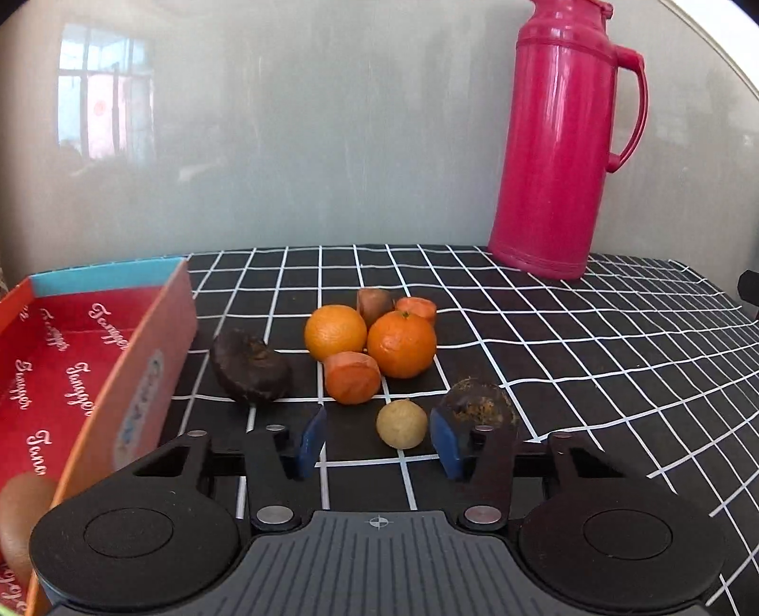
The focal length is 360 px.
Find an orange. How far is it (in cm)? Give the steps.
Location: (336, 328)
Edge pixels: (304, 338), (365, 323)
Apparent size = √((365 − 304)² + (338 − 323)²) = 63 px
True size ≈ 3.8 cm
Depth = focal length × true size / apparent size = 360 × 3.8 / 63 = 21.7 cm
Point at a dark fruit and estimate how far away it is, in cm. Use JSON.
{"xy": [251, 373], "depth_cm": 18.0}
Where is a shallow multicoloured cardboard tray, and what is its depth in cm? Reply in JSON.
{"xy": [96, 343], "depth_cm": 21.3}
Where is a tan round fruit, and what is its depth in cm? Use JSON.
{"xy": [402, 420], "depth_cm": 16.3}
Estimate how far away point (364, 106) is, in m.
0.359
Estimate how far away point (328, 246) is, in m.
0.404
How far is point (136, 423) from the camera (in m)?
0.132
